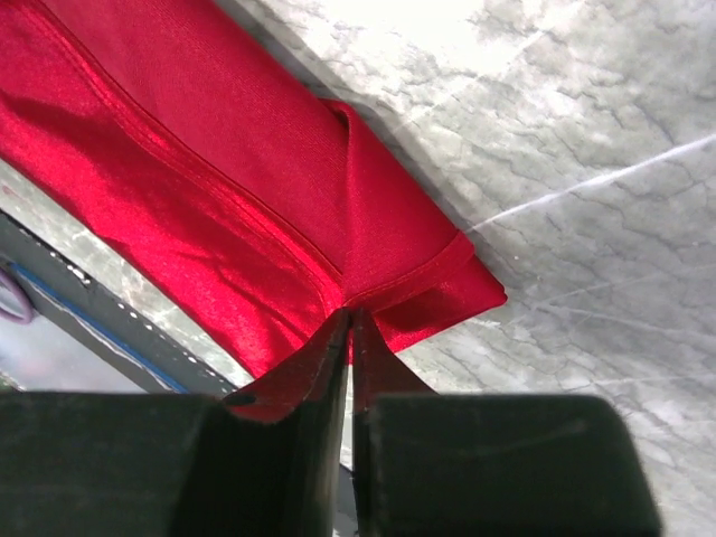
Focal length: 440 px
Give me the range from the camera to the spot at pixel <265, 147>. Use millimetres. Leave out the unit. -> 148
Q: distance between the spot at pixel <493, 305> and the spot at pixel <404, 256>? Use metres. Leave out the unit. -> 0.04
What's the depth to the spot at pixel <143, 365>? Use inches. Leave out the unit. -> 14
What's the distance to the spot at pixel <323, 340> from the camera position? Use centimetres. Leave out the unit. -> 11
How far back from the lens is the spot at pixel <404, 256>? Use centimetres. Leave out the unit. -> 14
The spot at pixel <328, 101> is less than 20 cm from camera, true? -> yes
